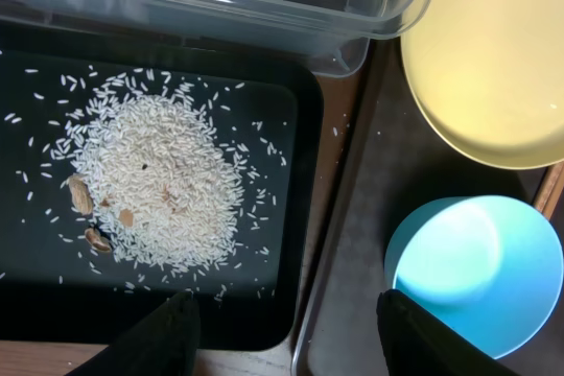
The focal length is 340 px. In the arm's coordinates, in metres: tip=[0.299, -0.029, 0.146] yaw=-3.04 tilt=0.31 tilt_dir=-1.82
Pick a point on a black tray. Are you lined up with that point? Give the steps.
Black tray: pixel (17, 307)
Where the gripper would land: (261, 200)
Error right in the picture ≈ -0.174 m
Error up in the picture ≈ -0.076 m
Picture right, in the arm's axes = (cos(yaw), sin(yaw)) = (cos(-3.04), sin(-3.04)) = (-0.995, -0.101)
Picture up, in the arm's axes = (-sin(yaw), cos(yaw)) = (0.101, -0.995)
Move = error right × picture right + error up × picture up = -0.174 × (-0.995, -0.101) + (-0.076) × (0.101, -0.995) = (0.165, 0.093) m
Goal = tip + move = (0.299, -0.029) + (0.165, 0.093) = (0.464, 0.064) m
Length of the move = √(0.165² + 0.093²) = 0.189 m
Lined up (within 0.02 m)? 0.189 ≥ 0.02, so no
